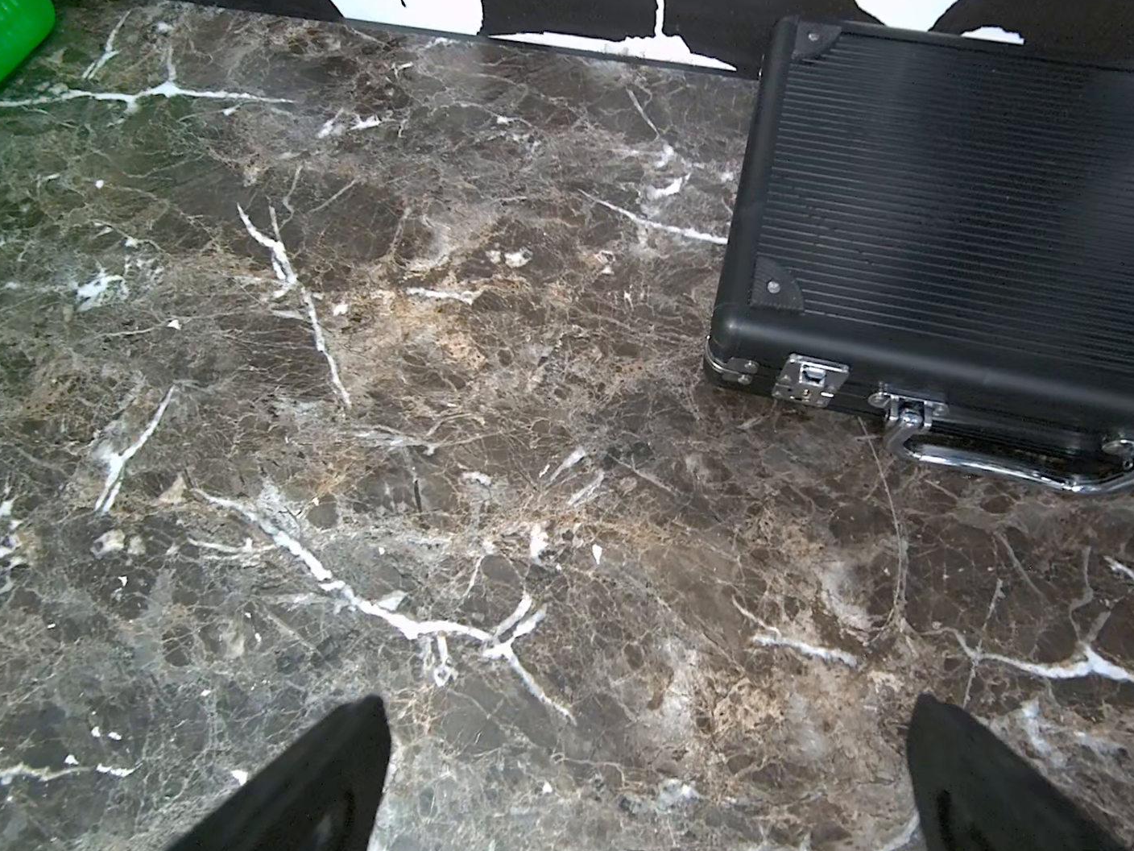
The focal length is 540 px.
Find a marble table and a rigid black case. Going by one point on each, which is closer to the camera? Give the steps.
Marble table: pixel (460, 421), depth: about 29.6 cm
Rigid black case: pixel (1046, 226), depth: about 25.8 cm
Depths: 25.8 < 29.6
Answer: rigid black case
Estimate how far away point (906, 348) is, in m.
0.239
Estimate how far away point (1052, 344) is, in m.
0.237
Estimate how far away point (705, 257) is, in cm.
33.0
